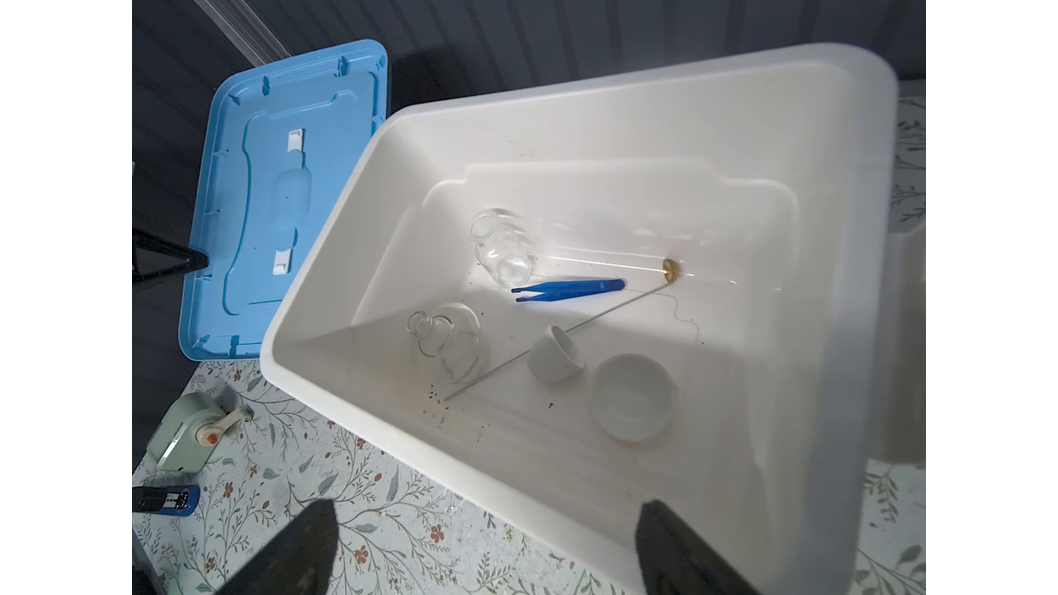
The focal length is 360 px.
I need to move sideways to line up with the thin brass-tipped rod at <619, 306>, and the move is 12.6cm right.
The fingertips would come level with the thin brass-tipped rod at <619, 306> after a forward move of 24.2cm.
